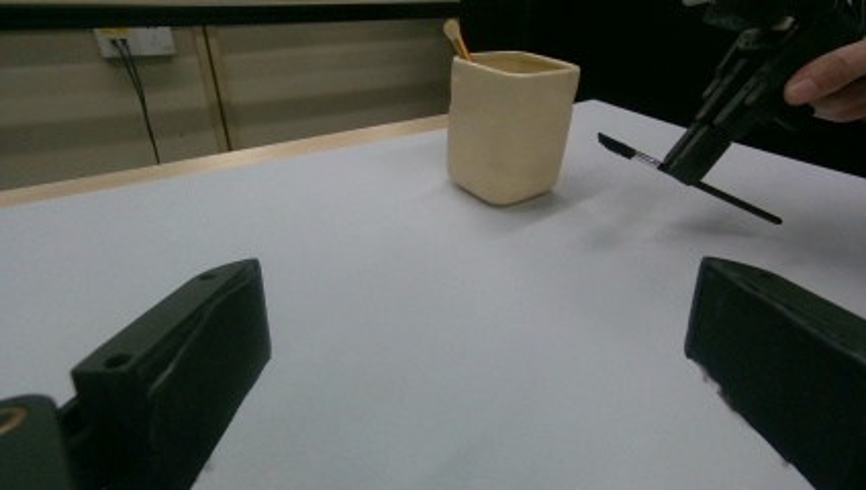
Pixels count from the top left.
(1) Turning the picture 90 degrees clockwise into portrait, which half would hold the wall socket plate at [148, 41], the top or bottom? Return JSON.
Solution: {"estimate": "top"}
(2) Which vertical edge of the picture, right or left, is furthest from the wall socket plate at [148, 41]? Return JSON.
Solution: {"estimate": "right"}
